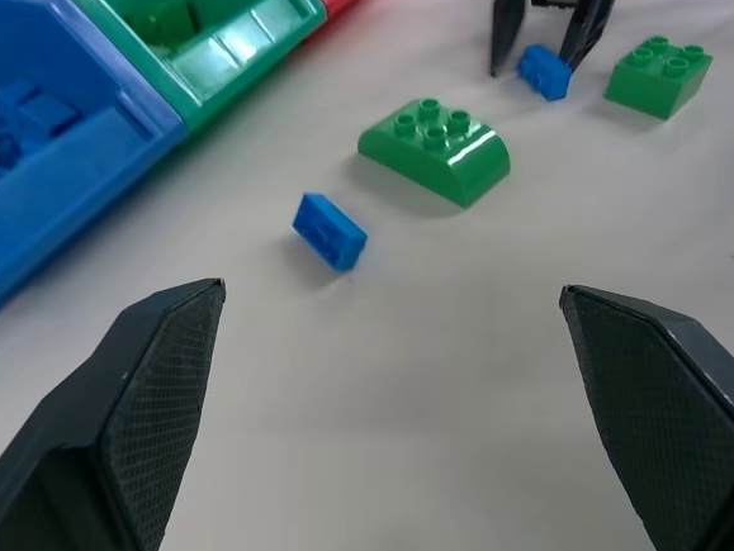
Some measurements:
How far back from the lens is point (223, 103)? Round it.
23 cm
How far back from the lens is point (614, 139)? Round it.
22 cm
How far back from the lens is point (81, 138)? Round it.
18 cm
How far back from the lens is point (109, 525)? Round it.
6 cm
How far back from the lens is point (688, 374)? Round it.
7 cm
